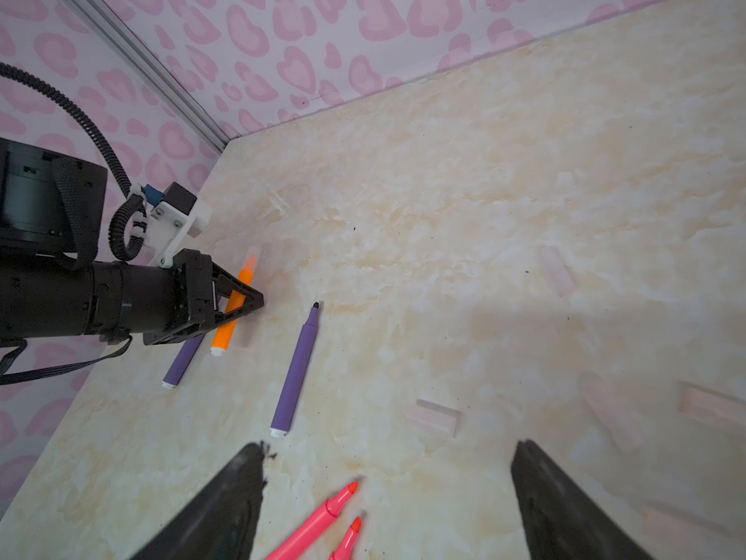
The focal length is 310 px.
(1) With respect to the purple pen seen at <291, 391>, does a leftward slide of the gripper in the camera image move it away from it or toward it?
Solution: toward it
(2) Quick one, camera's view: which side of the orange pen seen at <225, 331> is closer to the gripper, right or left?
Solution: right
